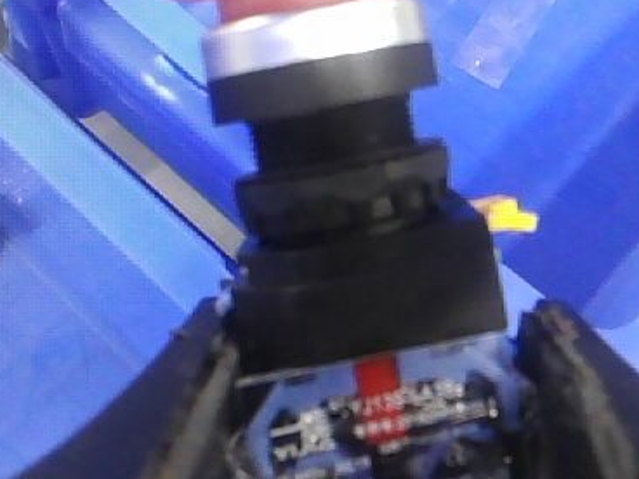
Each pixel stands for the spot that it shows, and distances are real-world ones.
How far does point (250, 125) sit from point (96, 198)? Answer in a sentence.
My estimate is 13.8 cm.

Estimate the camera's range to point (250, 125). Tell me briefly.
11.0 cm or so.

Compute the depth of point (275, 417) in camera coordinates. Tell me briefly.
10.9 cm, roughly.

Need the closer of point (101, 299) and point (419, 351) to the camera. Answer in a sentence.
That's point (419, 351).

